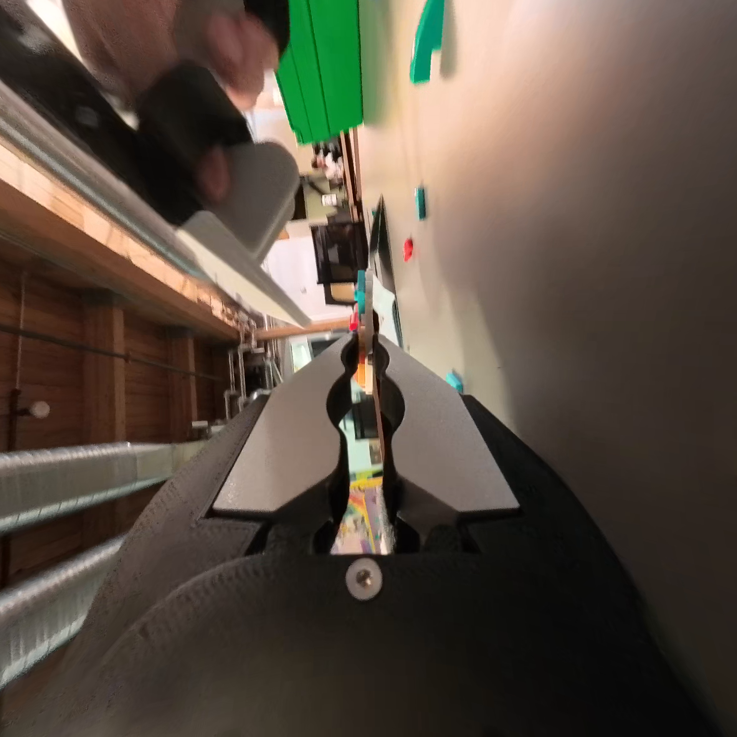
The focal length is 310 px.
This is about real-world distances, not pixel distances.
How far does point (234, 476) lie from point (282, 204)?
0.119 meters

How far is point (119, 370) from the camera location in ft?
10.013

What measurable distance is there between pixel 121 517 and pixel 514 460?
388.5 cm

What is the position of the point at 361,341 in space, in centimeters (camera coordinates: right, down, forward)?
(-0.3, -1.2, 13.4)

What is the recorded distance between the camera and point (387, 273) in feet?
1.307

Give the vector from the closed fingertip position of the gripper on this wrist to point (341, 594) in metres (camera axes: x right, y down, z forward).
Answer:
(-0.005, 0.050, -0.104)

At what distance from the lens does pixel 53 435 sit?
2.628m

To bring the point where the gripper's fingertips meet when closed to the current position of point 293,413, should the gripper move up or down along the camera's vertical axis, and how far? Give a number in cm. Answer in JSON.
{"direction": "down", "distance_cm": 2.8}

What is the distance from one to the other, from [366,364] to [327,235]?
7.417ft

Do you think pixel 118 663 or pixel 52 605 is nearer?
pixel 118 663

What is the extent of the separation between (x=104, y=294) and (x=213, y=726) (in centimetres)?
409.8

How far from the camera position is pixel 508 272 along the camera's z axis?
0.277 feet

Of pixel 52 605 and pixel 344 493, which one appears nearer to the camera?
pixel 344 493

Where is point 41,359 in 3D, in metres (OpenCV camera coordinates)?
(-2.767, -0.080, 2.617)

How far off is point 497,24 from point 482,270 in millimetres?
57

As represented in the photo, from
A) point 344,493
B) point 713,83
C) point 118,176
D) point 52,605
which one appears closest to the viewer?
point 713,83

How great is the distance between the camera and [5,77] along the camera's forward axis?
0.090 m

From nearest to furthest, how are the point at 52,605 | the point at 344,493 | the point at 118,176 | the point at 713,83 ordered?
the point at 713,83 < the point at 344,493 < the point at 118,176 < the point at 52,605

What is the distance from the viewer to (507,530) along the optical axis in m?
0.061

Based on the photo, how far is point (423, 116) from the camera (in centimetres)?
14.4

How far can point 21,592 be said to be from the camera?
5.629ft

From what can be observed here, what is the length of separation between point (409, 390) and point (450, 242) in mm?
72

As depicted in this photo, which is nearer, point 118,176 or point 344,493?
point 344,493

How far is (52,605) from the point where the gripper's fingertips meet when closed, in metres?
2.876

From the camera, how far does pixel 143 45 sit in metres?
0.107

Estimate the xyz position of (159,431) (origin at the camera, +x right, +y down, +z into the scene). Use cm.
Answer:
(-263.0, 79.1, 389.8)

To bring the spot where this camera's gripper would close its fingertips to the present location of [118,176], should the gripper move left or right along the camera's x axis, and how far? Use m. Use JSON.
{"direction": "left", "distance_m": 0.086}
